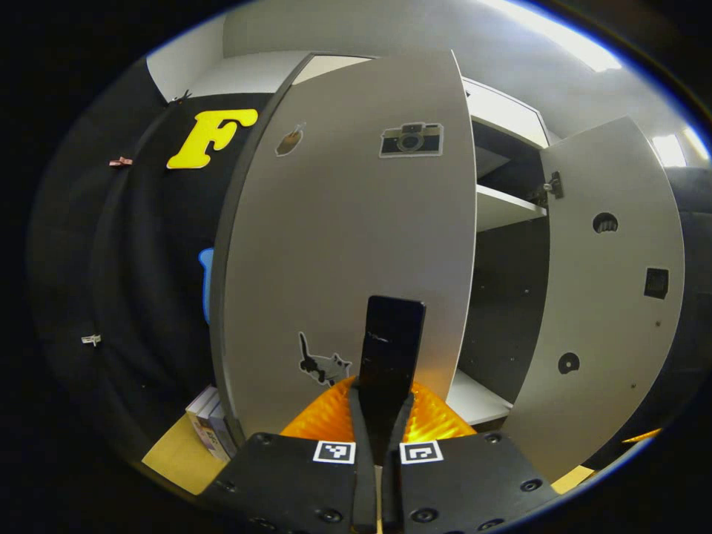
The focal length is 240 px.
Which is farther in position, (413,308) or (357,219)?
(357,219)

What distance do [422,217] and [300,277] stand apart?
4.16 inches

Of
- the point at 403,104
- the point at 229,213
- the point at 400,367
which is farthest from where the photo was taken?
the point at 229,213

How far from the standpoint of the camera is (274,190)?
18.4 cm

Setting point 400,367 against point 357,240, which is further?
point 357,240

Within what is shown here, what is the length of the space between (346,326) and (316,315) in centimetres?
2.8

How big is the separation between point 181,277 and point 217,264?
0.534m

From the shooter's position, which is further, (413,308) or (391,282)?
(391,282)

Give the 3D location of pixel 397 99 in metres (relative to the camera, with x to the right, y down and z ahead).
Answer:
(0.030, -0.162, 0.150)

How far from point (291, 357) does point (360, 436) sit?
0.113 meters

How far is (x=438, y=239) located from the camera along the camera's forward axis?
0.153 meters

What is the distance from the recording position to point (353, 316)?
167 mm

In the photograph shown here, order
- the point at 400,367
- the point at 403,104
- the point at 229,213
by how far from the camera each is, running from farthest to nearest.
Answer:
the point at 229,213
the point at 403,104
the point at 400,367

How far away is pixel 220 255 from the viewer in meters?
0.189

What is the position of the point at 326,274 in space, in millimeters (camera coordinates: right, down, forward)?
(-22, 7, 179)

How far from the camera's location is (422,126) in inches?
5.62

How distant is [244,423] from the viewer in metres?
0.175

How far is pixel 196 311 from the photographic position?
21.95 inches

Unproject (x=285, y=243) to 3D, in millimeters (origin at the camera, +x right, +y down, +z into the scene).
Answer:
(-57, -21, 184)

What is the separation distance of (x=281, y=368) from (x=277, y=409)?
5.2 centimetres

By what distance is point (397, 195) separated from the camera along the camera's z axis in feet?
0.529

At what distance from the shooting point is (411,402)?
107 mm

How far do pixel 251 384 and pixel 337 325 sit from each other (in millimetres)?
116
